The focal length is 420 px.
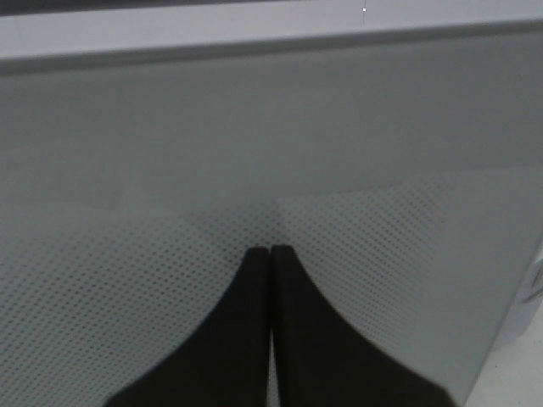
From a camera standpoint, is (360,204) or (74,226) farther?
(360,204)

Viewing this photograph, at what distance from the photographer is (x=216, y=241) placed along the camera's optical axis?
0.124 m

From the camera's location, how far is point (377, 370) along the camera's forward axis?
2.48 inches

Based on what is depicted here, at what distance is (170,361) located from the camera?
0.223 ft

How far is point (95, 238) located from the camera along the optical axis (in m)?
0.113

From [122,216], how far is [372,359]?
0.074m

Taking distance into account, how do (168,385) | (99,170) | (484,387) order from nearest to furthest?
1. (168,385)
2. (99,170)
3. (484,387)

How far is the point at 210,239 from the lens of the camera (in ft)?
0.403

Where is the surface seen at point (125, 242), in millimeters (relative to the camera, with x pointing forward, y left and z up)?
(116, 40, -16)

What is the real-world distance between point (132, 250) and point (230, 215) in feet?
0.094

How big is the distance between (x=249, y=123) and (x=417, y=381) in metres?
0.073

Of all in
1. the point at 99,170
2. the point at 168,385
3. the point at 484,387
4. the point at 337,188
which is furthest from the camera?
the point at 484,387

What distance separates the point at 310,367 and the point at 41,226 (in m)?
0.079

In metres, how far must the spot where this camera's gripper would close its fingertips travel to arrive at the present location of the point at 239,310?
0.037

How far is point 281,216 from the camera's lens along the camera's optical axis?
126 mm

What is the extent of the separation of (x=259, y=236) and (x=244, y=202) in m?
0.013

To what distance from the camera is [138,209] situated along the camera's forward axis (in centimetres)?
11.3

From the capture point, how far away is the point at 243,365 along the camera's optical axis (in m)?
0.066

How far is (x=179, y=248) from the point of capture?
4.77 inches

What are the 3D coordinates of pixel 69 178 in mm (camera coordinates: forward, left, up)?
(105, 50, 2)

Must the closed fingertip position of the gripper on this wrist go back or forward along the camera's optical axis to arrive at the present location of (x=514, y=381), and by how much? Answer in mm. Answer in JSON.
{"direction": "forward", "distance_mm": 179}

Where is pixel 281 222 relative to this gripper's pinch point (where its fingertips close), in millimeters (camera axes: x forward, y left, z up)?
(7, -4, 20)

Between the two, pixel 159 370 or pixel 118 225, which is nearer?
pixel 159 370

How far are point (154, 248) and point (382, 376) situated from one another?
0.076 meters

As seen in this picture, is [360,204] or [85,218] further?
[360,204]

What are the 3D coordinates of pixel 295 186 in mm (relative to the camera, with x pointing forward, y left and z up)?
(124, -8, -1)

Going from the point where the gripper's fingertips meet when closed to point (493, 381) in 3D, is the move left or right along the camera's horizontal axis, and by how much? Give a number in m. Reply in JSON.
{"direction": "right", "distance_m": 0.159}
